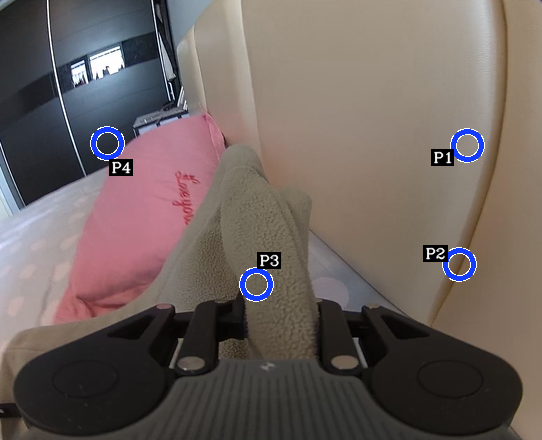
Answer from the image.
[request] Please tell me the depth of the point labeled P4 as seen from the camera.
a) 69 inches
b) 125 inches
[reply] a
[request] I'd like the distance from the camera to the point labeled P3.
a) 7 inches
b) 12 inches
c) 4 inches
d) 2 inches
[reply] c
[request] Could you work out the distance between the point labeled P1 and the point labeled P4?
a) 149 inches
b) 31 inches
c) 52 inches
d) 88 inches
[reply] d
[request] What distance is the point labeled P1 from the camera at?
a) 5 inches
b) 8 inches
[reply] a
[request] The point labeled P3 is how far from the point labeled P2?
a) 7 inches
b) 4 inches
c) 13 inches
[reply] a
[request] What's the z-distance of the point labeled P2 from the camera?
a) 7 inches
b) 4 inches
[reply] a
